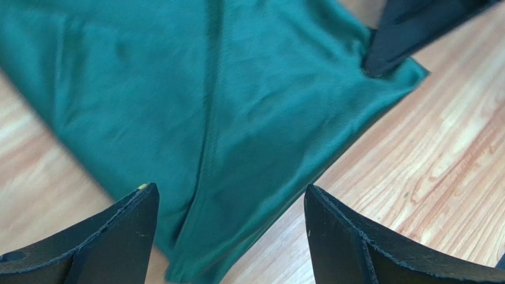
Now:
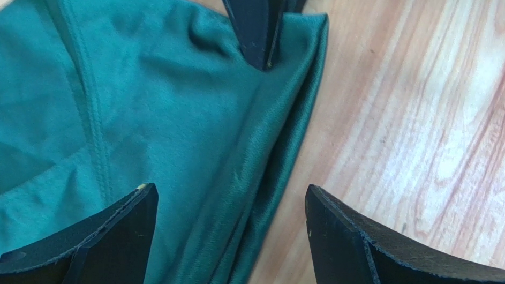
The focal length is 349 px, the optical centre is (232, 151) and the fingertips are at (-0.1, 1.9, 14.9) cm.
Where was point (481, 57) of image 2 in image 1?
[471, 122]
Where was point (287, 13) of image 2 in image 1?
[411, 56]
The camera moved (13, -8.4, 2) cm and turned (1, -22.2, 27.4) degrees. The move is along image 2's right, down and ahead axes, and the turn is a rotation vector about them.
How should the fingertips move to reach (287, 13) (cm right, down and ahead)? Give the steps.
Same point in image 1: (411, 56)
Lens distortion: small
With the camera's turn undone = (411, 56) rotated by (-1, 22.2, -27.4) degrees = (533, -96)
Disparity in x = 533 - 287 = 246 px
Pixels from centre = 533 - 232 = 301 px
Depth = (focal length · move right - pixels from centre · move ahead) / disparity = (349 · 13 - 301 · 2) / 246 = (4537 - 602) / 246 = 3935 / 246 = 16.0 cm
Right of the camera = (x - centre x) · depth / focal length = (287 - 232) · 16.0 / 349 = 2.5 cm
Down from the camera = (y - centre y) · depth / focal length = (13 - 151) · 16.0 / 349 = -6.3 cm
Offset = (right, down, depth) - fingertips = (2.5, -6.3, 16.0) - (-0.1, 1.9, 14.9) = (2.6, -8.2, 1.1) cm
Between the fingers? no
